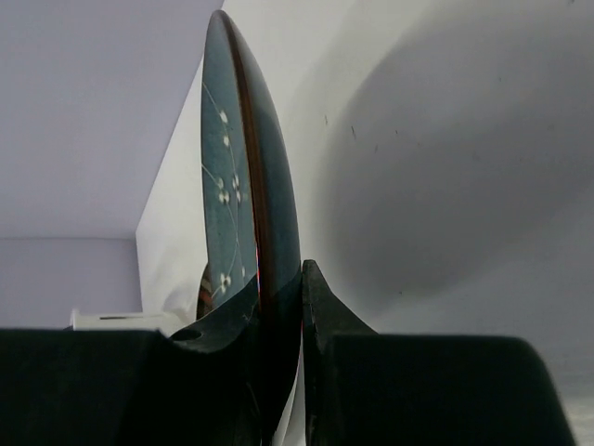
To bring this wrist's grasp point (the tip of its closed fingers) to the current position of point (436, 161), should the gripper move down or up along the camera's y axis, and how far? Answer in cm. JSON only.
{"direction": "up", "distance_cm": 5.4}

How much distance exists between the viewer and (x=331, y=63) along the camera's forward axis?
298 mm

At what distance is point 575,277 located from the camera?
155 millimetres

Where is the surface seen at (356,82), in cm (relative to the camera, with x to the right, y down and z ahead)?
(3.9, -10.4, 27.3)

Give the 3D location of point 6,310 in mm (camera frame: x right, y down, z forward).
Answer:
(-685, 207, 826)

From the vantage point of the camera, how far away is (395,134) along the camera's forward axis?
0.24 m

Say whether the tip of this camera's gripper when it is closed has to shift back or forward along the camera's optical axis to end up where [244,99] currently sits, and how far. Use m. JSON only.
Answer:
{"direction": "back", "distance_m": 0.036}

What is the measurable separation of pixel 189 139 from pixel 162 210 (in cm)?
21.3

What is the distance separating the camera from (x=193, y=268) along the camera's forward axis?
23.00 inches

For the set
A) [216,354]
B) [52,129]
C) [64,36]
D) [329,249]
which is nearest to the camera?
[216,354]

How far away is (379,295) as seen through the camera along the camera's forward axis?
0.25m

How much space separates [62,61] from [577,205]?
2.071ft

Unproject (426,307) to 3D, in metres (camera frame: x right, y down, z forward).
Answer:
(0.073, 0.052, 0.218)

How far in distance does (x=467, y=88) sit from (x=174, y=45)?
483 millimetres

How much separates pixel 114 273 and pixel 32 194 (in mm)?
306

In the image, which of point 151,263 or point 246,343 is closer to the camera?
point 246,343

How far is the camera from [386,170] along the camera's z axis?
0.811 feet

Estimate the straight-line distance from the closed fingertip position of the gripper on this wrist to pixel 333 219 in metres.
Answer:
0.15

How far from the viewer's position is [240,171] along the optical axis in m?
0.23

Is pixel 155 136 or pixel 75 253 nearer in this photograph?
pixel 155 136

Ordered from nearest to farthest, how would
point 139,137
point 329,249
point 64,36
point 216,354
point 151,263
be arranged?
point 216,354
point 329,249
point 64,36
point 139,137
point 151,263

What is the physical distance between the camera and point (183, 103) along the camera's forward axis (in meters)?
0.64

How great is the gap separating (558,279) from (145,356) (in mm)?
181

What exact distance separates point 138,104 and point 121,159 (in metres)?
0.16

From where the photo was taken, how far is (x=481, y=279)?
190 mm

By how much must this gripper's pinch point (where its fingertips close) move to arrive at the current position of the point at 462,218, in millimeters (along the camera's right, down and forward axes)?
(92, -20, 50)

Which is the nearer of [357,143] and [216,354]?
[216,354]
